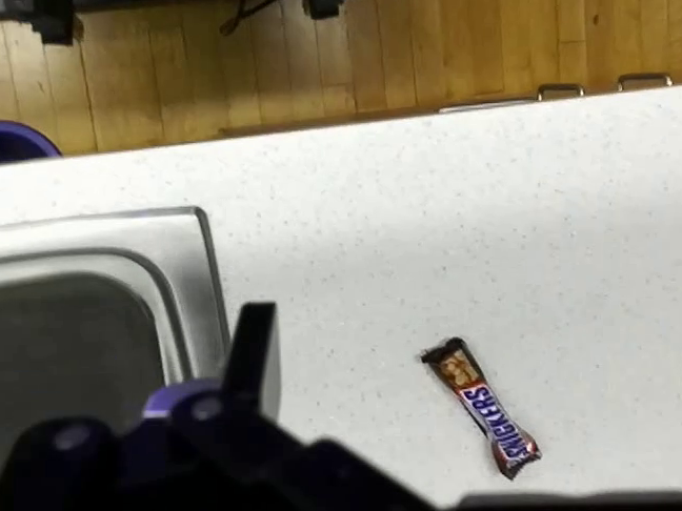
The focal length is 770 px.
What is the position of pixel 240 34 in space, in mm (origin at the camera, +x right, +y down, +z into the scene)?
(-176, -389, 1339)

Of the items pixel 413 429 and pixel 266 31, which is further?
pixel 266 31

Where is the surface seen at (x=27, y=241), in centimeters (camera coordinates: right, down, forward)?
(-20.9, -1.0, 51.3)

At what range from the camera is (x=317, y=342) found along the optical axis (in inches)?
22.55

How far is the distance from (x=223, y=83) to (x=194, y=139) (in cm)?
11.1

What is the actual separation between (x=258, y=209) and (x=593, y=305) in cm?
27.8

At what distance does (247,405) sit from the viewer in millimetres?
114

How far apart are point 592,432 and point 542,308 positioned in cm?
12.0

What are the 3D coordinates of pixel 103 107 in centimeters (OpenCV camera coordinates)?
(-40.9, -25.5, 131.8)

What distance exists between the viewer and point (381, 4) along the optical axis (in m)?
1.379

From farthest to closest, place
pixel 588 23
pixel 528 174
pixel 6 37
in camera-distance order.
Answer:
pixel 588 23 > pixel 6 37 > pixel 528 174

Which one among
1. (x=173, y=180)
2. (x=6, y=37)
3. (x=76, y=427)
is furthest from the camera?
(x=6, y=37)

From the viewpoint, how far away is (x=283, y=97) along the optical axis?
1.376 m

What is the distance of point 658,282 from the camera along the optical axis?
0.621 metres

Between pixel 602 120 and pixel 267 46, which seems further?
pixel 267 46

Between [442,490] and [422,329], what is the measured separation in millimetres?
137

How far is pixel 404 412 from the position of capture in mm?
599

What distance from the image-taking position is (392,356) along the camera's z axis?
1.928 feet

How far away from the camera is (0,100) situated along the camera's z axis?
4.213 feet

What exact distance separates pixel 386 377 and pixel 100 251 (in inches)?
9.09

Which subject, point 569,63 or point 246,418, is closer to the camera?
point 246,418

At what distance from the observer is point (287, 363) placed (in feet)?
1.875

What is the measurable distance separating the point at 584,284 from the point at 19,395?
0.482 meters
